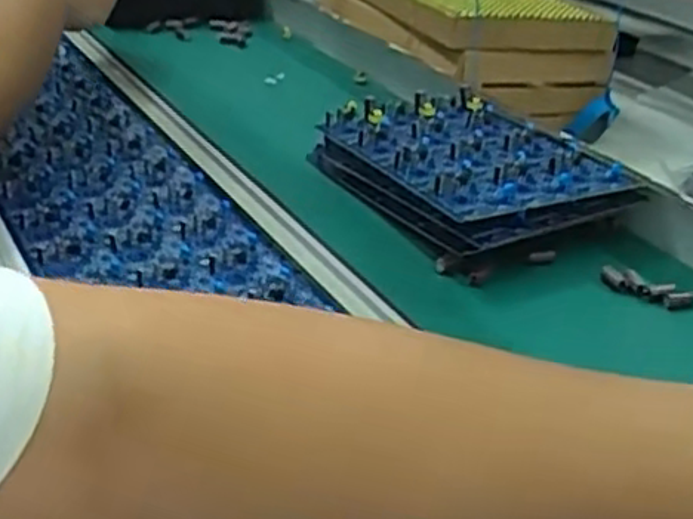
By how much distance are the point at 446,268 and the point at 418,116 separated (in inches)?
6.77

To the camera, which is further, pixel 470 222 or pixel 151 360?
pixel 470 222

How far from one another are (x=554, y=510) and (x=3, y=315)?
16.6cm

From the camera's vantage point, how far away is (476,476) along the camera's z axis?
0.264 metres

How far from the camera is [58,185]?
25.12 inches

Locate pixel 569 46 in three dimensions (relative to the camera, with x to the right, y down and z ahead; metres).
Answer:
(0.245, -0.235, 0.990)

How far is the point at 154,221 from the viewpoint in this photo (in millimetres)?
603

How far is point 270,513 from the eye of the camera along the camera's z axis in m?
0.271

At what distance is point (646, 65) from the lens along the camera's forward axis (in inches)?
53.00

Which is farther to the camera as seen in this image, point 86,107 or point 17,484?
point 86,107

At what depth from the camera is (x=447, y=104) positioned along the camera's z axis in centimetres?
68.7

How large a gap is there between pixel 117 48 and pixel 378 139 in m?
0.371

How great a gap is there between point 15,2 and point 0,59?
0.051 meters

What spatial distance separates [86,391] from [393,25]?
2.710 ft

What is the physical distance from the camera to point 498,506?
26.8 centimetres

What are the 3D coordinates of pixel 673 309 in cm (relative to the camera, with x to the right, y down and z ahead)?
(18.8, 2.9, 51.0)

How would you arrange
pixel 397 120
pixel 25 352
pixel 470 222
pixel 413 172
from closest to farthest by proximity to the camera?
pixel 25 352 → pixel 470 222 → pixel 413 172 → pixel 397 120

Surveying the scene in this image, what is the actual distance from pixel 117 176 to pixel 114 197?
39 millimetres

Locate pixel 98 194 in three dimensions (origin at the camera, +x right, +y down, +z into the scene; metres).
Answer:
(-0.164, -0.043, 0.624)

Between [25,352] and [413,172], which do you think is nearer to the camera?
[25,352]

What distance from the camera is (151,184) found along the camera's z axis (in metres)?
0.646

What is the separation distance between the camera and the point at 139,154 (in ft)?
2.259

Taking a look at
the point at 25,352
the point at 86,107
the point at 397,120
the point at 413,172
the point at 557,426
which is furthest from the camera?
the point at 86,107
